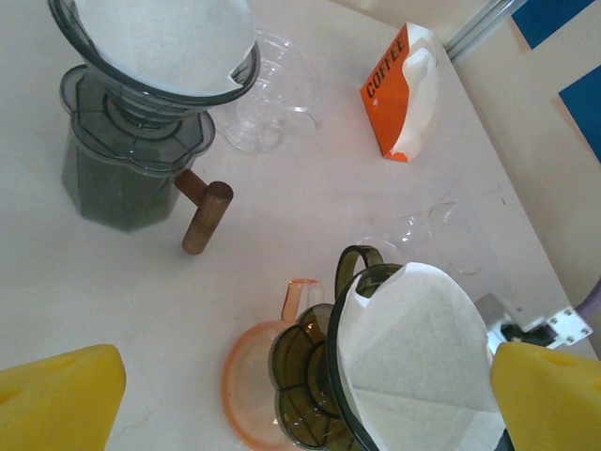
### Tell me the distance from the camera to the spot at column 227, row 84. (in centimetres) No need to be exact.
19

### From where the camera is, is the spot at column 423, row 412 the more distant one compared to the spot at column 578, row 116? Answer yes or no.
No.

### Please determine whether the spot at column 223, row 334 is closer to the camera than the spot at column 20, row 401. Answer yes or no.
No.

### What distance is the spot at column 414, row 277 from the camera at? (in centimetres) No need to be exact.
19

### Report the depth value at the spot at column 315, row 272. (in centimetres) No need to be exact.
39

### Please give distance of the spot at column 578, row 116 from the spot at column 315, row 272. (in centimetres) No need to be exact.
64

